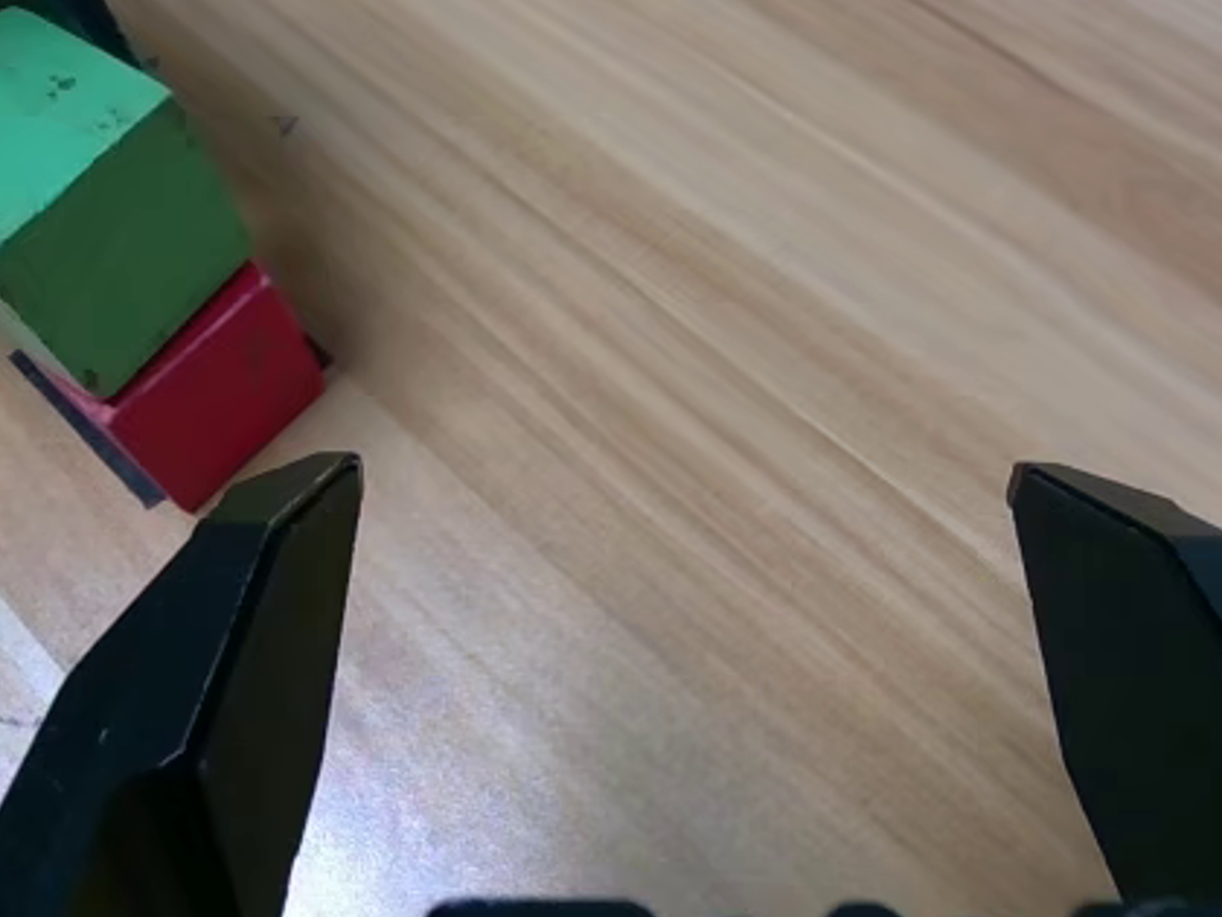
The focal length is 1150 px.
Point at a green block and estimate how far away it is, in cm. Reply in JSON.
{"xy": [71, 196], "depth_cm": 16.6}
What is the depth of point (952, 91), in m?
0.264
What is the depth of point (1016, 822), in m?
0.193
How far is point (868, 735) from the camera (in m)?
0.201
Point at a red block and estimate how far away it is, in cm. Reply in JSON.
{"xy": [240, 371], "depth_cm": 21.4}
